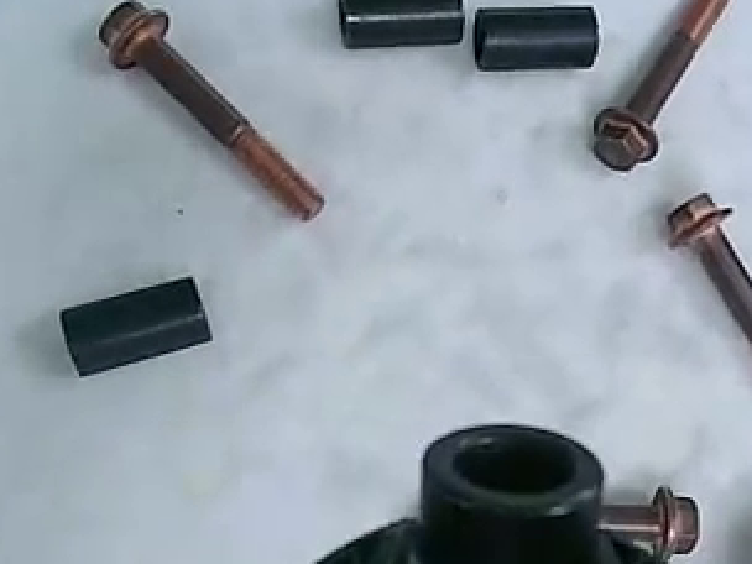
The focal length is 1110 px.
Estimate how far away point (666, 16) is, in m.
0.34
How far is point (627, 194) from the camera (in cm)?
32.4
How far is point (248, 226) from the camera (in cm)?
30.2
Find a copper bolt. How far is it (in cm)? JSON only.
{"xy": [132, 33], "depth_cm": 29.5}
